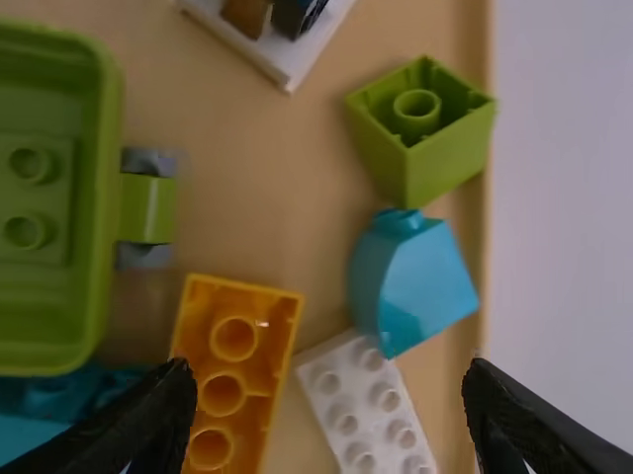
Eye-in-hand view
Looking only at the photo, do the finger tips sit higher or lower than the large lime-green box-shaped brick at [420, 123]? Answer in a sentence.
The finger tips are lower in the photo.

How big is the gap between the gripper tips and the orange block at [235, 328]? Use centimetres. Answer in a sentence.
The distance separating the orange block at [235, 328] from the fingertips is 3.1 cm.

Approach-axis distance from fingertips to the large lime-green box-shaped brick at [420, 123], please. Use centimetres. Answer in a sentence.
Ignoring sideways offset, the large lime-green box-shaped brick at [420, 123] is ahead of the fingertips along the gripper's pointing direction by 4.6 cm.

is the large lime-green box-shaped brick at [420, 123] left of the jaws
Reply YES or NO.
NO

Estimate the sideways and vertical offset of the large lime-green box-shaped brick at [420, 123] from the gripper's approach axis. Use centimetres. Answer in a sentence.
The sideways and vertical offset from the gripper's axis to the large lime-green box-shaped brick at [420, 123] is 2.7 cm right and 5.4 cm up.

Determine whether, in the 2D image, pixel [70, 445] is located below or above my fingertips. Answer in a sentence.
In the 2D image, pixel [70, 445] is below the fingertips.

